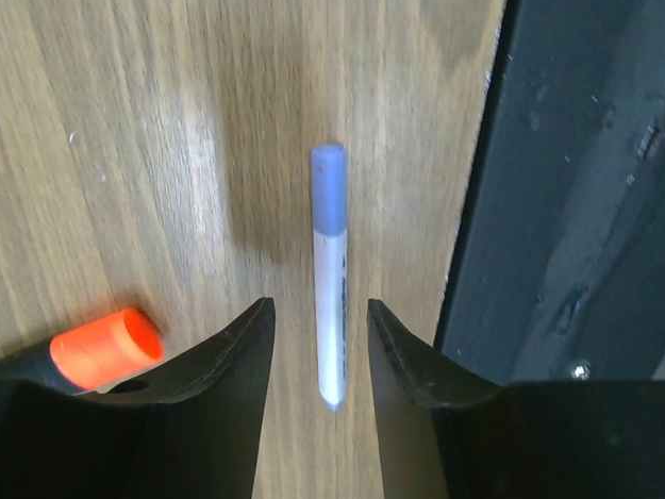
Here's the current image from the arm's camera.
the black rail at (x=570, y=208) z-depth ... 166 mm
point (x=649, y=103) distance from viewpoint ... 148 mm
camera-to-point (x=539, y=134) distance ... 151 mm
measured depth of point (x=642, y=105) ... 149 mm
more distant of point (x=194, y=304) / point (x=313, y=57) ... Point (x=194, y=304)
